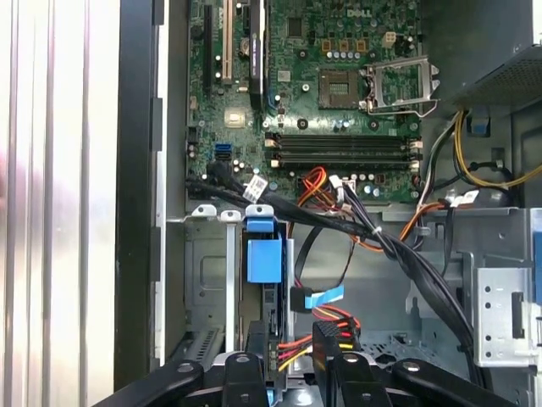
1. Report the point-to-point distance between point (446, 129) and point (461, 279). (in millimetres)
About 159 mm.
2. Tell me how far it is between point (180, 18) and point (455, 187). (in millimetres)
About 333 mm.
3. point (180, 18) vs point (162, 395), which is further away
Point (180, 18).
